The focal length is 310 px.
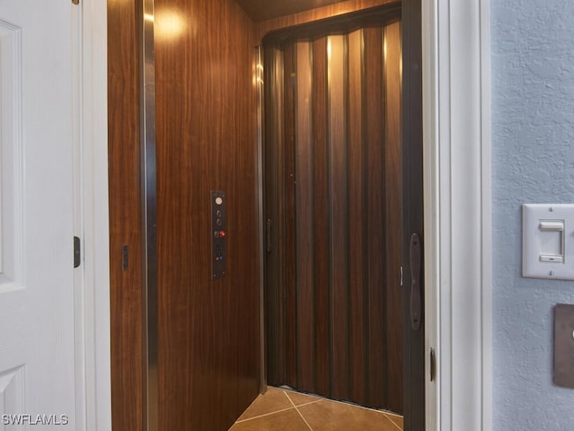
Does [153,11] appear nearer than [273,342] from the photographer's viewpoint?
Yes

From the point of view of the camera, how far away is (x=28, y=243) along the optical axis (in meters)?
0.84

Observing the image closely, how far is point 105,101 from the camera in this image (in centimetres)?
105

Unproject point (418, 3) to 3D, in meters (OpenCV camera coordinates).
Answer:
(0.29, -0.47, 0.67)

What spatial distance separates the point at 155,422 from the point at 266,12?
2.28 m

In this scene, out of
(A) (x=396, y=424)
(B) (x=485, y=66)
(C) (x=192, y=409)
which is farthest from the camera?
(A) (x=396, y=424)

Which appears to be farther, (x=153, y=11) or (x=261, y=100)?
(x=261, y=100)

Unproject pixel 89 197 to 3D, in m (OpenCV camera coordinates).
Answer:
(-0.65, -0.06, 1.01)

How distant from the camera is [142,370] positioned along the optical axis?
121 cm

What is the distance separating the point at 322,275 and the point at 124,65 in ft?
5.06

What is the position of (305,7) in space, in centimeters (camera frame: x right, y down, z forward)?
(12, -130, 192)

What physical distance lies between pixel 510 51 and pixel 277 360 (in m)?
2.13

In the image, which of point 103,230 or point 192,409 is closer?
point 103,230

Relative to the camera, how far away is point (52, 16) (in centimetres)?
90

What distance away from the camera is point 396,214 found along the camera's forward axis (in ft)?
6.03

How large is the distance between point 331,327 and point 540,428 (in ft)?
5.18

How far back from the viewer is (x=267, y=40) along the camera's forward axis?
2.09m

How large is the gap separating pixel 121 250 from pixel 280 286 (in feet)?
3.94

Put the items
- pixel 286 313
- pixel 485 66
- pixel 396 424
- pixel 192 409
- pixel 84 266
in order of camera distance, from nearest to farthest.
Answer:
pixel 485 66, pixel 84 266, pixel 192 409, pixel 396 424, pixel 286 313

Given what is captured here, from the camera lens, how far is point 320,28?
1.97 metres

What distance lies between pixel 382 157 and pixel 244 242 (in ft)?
3.25

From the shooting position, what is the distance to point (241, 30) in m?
1.92

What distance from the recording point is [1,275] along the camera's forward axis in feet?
2.60
